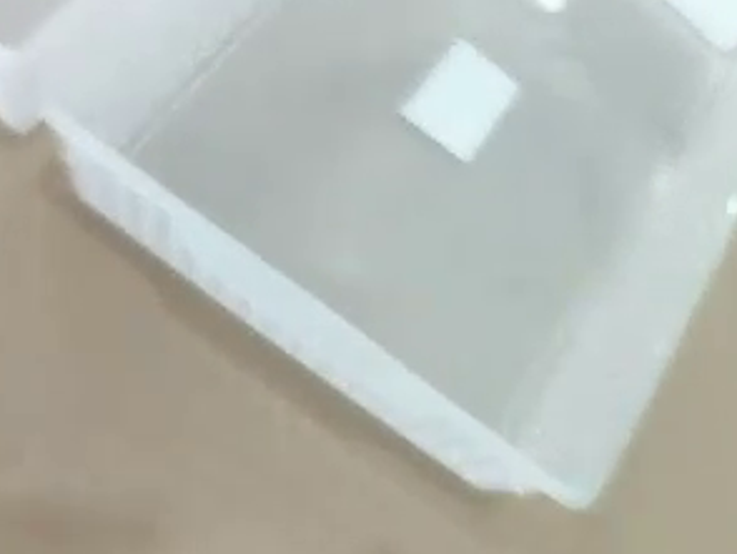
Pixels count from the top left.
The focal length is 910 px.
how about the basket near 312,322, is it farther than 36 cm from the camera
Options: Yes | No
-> No
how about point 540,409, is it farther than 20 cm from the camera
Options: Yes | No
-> Yes
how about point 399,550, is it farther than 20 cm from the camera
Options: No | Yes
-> Yes
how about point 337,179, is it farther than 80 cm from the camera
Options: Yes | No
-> No
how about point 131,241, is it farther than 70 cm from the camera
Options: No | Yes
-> No
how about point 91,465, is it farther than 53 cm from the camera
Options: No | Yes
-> No
